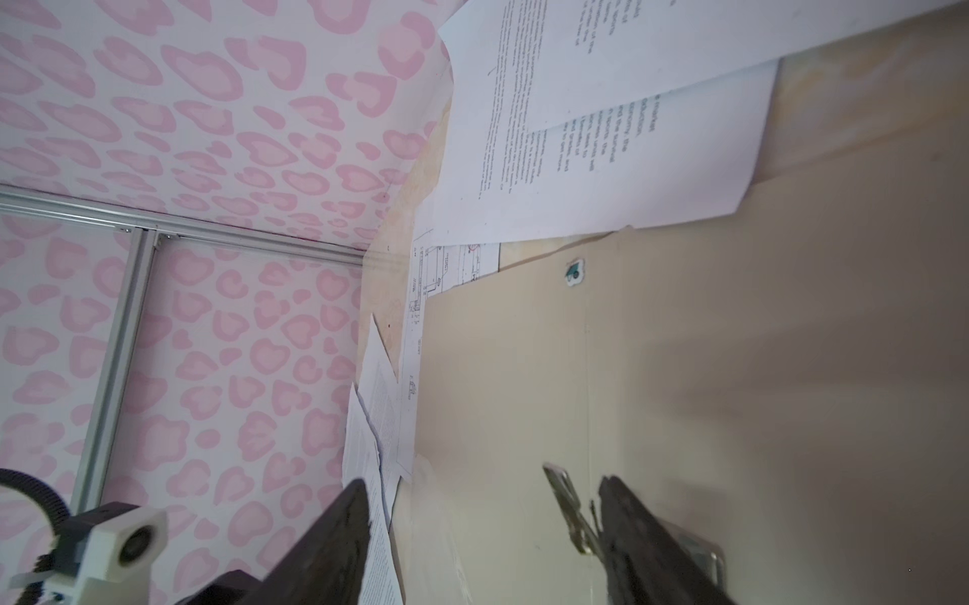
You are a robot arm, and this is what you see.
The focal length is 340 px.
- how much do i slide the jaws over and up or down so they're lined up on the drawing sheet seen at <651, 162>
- Right 7.3 cm; up 7.3 cm
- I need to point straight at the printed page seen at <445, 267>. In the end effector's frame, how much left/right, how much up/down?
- Left 3.1 cm; down 3.2 cm
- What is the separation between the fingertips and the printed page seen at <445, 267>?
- About 25.3 cm
